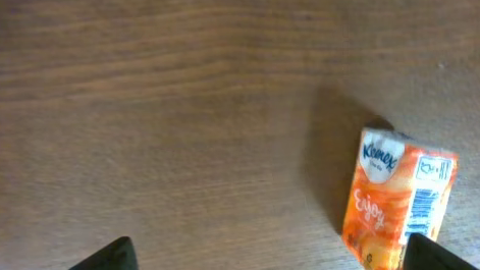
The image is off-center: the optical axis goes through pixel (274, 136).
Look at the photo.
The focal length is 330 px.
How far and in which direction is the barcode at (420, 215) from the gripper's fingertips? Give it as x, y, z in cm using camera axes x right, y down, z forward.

(7.2, 0.5, 6.4)

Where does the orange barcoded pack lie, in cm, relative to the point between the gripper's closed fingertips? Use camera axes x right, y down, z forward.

(6.3, -1.4, 6.1)

